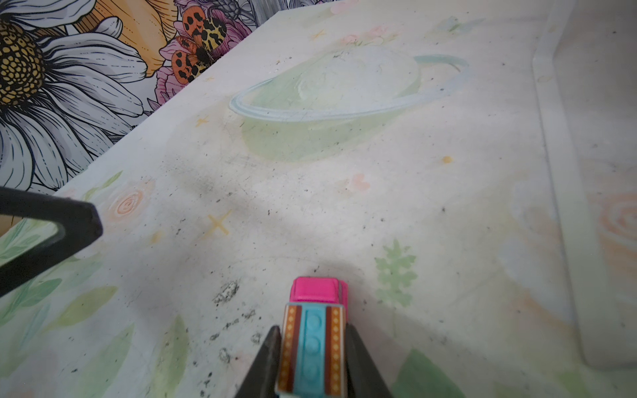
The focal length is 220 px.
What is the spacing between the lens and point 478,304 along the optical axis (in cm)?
10.3

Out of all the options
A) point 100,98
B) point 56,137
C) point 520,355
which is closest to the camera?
point 520,355

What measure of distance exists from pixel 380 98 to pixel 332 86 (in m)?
0.064

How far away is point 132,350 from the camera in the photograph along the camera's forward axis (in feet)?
0.477

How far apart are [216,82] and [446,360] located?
43.4 cm

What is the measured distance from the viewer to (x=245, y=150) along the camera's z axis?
0.231 metres

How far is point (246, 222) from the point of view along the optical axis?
176mm

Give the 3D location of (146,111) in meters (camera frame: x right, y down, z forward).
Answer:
(-0.312, -0.175, 0.421)

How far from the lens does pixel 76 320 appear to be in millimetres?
174

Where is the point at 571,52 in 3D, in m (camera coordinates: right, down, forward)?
(0.195, -0.112, 0.169)

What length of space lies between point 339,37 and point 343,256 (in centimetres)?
31.1

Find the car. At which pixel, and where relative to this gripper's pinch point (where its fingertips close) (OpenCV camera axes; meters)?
[315,331], offset (0.002, -0.007, -0.009)

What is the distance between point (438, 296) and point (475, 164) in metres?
0.086

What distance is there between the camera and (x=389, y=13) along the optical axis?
0.309 meters

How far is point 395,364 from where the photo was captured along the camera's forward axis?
0.100 metres

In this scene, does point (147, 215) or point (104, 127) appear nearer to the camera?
point (147, 215)

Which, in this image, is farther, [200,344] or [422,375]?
[200,344]

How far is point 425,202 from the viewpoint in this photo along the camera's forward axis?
0.139 metres
